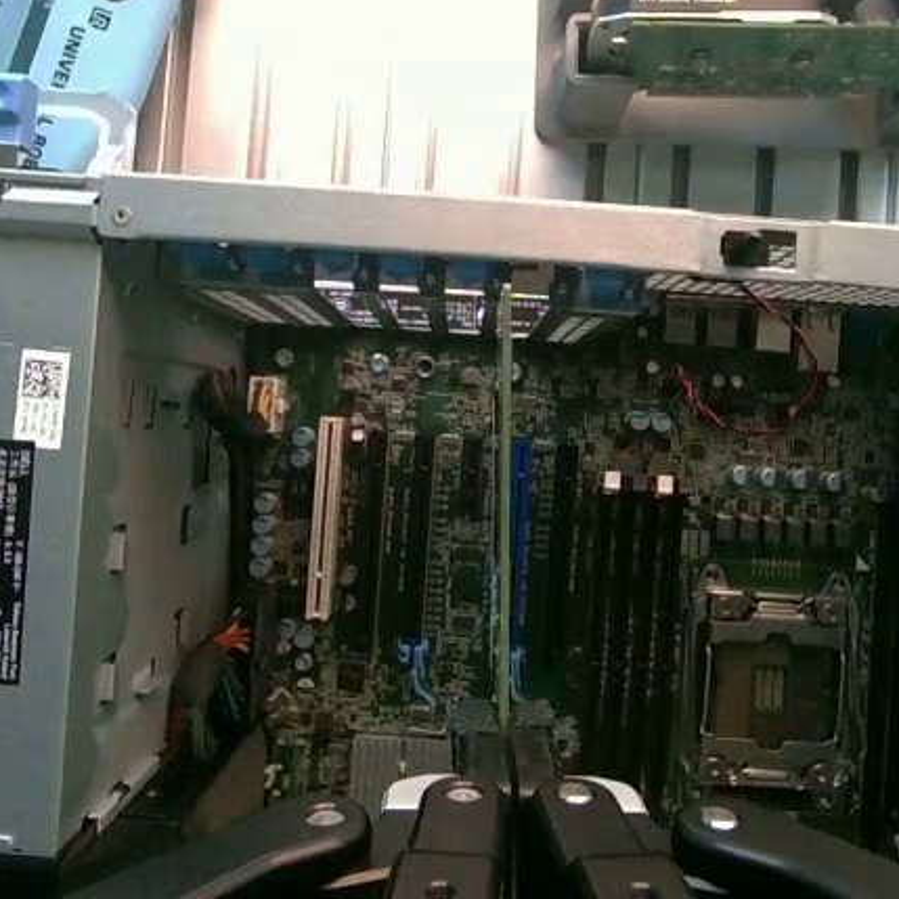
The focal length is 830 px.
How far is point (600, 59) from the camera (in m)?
0.341
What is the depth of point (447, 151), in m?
0.382
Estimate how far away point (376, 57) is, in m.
0.385
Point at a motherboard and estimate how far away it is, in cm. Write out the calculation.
Location: (700, 470)
Opposite edges: (247, 546), (879, 566)
Apparent span = √((879 - 247)² + (566 - 546)²) = 632 px
True span ≈ 27.6 cm
Depth = focal length · true span / apparent span = 830 · 27.6 / 632 = 36.2 cm
